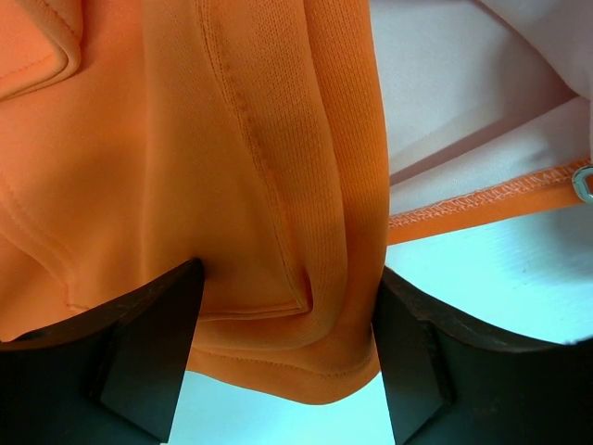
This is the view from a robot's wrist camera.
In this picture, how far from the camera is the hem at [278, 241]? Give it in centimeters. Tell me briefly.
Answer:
It's roughly 11.6 cm from the lens.
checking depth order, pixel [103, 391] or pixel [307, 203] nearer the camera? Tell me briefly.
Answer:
Pixel [103, 391] is in front.
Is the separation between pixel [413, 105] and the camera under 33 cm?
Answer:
yep
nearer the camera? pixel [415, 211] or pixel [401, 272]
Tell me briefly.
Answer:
That would be pixel [415, 211].
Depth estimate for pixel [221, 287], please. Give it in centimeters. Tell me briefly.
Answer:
14.1 cm from the camera.
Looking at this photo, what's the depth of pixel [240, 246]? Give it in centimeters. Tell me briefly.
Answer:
12.8 cm, roughly.
